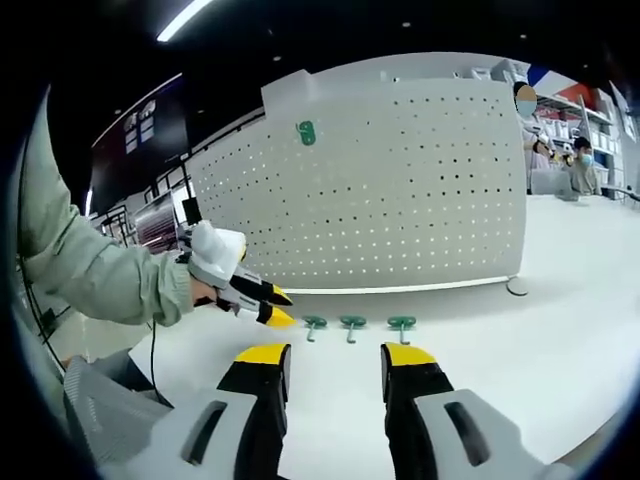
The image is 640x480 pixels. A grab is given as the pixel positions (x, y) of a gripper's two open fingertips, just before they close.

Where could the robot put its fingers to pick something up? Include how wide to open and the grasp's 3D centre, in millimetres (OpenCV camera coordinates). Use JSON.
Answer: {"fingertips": [[356, 311], [369, 333]], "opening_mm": 61, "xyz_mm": [48, 122, 324]}

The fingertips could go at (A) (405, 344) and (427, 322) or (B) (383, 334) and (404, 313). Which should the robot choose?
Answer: B

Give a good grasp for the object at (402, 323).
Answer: [[378, 324], [425, 329]]

